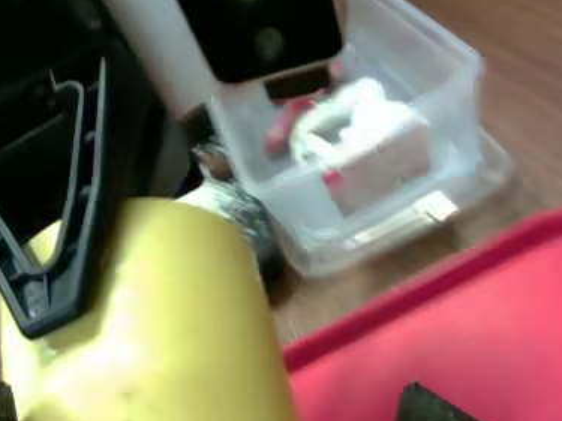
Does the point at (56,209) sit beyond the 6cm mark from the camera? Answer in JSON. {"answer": true}
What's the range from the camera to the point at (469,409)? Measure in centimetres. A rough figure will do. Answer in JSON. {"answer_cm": 31}
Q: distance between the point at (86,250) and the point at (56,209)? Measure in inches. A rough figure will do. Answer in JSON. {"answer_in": 2}
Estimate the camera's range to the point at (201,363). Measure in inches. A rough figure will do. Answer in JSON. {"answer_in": 4}
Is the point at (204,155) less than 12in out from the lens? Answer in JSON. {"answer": false}
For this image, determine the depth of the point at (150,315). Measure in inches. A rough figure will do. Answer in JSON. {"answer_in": 4}
